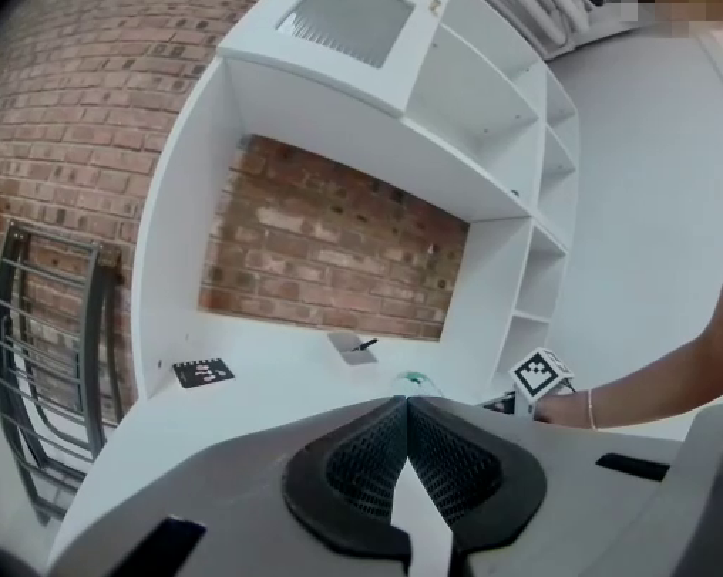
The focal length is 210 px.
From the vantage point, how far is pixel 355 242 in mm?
627

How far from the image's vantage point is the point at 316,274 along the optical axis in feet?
1.998

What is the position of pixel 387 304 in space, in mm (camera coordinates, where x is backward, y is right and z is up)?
(-696, 85, -54)

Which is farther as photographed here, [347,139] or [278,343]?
[278,343]

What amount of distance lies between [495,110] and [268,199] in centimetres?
69.8

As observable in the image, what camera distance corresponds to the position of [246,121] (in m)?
0.386

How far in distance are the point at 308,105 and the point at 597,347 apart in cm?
100.0

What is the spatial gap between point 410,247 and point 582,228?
627 mm

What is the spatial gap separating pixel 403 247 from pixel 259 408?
57.3 centimetres

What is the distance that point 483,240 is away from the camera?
1.880 ft

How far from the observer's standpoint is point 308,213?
0.572 meters

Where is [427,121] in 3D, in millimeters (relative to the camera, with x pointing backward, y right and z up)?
(-542, 183, 517)

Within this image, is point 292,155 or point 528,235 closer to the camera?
point 528,235

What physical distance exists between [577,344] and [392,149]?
31.92 inches

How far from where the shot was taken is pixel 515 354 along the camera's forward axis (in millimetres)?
630

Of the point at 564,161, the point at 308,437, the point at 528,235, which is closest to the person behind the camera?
the point at 308,437

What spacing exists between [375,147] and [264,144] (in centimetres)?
31.8

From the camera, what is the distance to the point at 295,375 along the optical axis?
17.91 inches

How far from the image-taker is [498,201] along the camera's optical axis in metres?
0.431

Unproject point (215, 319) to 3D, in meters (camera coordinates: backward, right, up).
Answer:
(-0.472, -0.344, -0.070)

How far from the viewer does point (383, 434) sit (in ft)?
0.268

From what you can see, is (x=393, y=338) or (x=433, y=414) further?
(x=393, y=338)

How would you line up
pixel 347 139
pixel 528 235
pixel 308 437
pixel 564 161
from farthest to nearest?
pixel 564 161 → pixel 528 235 → pixel 347 139 → pixel 308 437
